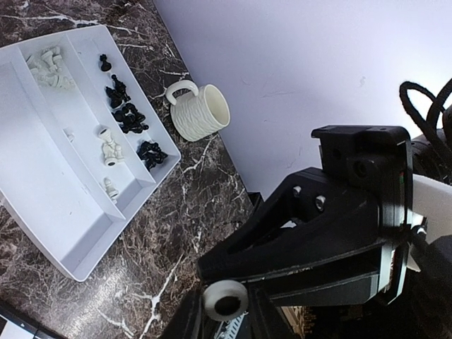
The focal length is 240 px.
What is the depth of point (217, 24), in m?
0.564
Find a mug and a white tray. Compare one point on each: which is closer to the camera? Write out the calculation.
Mug: at (200, 112), depth: about 43.7 cm
White tray: at (52, 176), depth: about 23.9 cm
Compare the depths: 23.9 < 43.7
Closer to the camera: white tray
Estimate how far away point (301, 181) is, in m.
0.129
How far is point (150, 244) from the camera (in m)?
0.346
